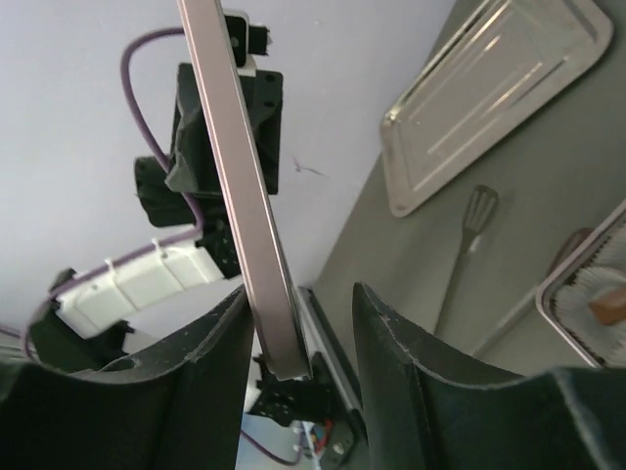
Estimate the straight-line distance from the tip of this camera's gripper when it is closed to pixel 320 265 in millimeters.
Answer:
750

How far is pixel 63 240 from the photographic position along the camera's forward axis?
0.727m

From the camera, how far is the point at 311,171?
0.793 metres

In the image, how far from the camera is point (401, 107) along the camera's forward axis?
0.711m

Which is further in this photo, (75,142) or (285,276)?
(75,142)

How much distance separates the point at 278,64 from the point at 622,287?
2.001 ft

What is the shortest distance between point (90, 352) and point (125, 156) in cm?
39.2

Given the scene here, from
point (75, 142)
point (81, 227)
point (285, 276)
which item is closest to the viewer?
point (285, 276)

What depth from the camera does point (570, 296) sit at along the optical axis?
31.7cm

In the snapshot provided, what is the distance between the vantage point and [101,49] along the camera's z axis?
0.612 m

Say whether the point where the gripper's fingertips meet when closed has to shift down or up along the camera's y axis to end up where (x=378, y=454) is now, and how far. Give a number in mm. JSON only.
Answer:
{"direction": "down", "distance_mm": 34}

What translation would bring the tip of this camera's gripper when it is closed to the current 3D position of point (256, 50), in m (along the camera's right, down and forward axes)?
(-0.044, -0.180, 0.175)

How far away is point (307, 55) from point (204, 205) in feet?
1.467

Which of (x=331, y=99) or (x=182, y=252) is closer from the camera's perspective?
(x=182, y=252)

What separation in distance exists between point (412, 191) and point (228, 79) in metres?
0.518

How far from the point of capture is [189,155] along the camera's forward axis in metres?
0.250

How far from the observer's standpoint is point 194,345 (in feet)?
0.280

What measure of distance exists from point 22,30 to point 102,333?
1.597 feet

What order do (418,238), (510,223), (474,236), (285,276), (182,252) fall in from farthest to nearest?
(418,238), (474,236), (510,223), (182,252), (285,276)

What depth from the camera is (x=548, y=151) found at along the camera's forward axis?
0.411 m

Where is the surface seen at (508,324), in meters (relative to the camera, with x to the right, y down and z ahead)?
(0.200, 0.088, 0.391)

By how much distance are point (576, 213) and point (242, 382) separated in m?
0.377

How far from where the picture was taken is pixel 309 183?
31.62 inches

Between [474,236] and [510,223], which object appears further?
[474,236]

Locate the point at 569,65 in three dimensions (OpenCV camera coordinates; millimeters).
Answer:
(279, -188, 411)

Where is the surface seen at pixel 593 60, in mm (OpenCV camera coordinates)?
(286, -182, 387)

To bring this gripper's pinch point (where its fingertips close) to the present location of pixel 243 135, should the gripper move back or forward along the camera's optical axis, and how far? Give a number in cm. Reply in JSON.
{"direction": "back", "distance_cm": 2.7}
